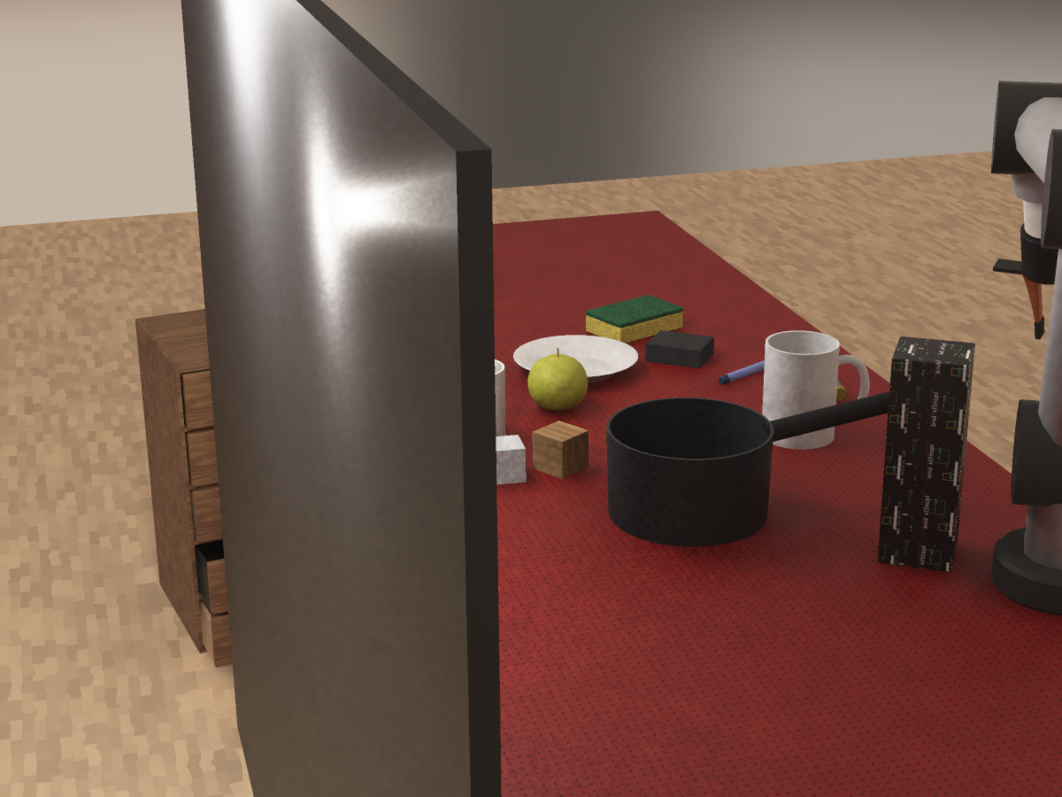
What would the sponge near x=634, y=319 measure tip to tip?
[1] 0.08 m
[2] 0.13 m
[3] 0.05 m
2

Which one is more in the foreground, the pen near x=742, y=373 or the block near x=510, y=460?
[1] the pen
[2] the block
2

